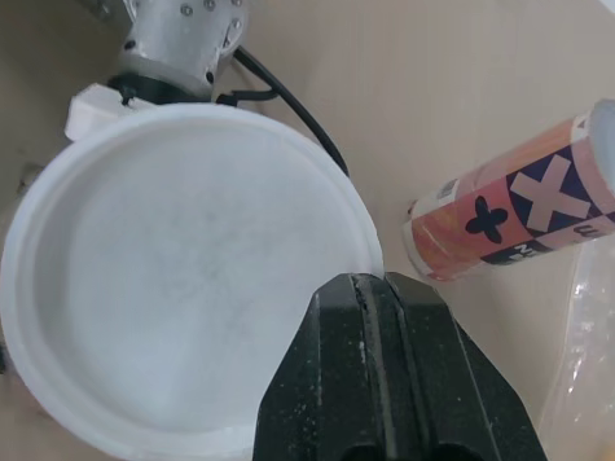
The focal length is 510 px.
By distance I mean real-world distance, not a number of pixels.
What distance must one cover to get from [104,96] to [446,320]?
0.542ft

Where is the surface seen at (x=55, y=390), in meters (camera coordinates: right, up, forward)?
(-0.044, -0.028, 0.088)

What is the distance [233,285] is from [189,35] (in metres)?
0.15

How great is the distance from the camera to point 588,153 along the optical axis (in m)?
0.24

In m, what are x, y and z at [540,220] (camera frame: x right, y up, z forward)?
(0.125, 0.005, 0.266)

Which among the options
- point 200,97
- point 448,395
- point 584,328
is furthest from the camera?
point 584,328

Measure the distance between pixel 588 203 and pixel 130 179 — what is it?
0.739 feet

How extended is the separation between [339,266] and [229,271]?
0.02m

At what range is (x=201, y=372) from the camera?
10.5 cm

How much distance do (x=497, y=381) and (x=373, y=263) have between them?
0.04 m

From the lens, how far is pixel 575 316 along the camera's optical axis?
412 mm

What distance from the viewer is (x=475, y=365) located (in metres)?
0.07

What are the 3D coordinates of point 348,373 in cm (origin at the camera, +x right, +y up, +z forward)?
(0.5, -1.8, 6.3)

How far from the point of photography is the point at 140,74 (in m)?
0.22

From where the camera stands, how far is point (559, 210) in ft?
0.84

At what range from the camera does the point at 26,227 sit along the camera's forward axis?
8.6 cm

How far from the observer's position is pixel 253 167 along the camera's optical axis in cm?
10.7

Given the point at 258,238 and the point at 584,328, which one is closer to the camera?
the point at 258,238

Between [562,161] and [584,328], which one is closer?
[562,161]

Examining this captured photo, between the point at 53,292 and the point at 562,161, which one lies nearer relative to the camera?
the point at 53,292

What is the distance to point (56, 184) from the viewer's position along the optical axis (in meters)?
0.09

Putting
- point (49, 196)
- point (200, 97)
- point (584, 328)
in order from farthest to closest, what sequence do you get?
1. point (584, 328)
2. point (200, 97)
3. point (49, 196)
